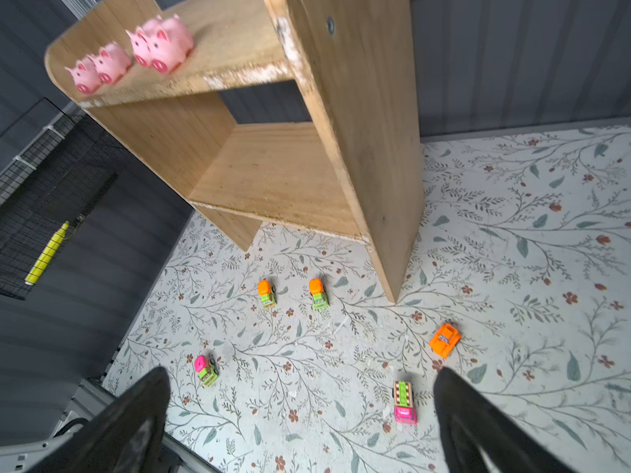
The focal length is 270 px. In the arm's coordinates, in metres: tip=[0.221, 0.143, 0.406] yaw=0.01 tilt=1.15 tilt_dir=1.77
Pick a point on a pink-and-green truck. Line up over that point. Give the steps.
Pink-and-green truck: at (404, 403)
Where the gripper would land: (407, 427)
Error right in the image ~ 0.004 m
Error up in the image ~ 0.025 m
Image right, in the arm's axes = (cos(yaw), sin(yaw)) = (cos(0.01), sin(0.01)) = (1.000, 0.010)
Image up, in the arm's axes = (-sin(yaw), cos(yaw)) = (-0.010, 1.000)
Move = error right * image right + error up * image up = 0.004 * (1.000, 0.010) + 0.025 * (-0.010, 1.000) = (0.004, 0.025) m
Target = tip + move = (0.221, 0.143) + (0.004, 0.025) = (0.225, 0.168) m
Length of the move = sqrt(0.004**2 + 0.025**2) = 0.025 m
Lined up before the move (within 0.02 m)? 0.025 >= 0.02, so no
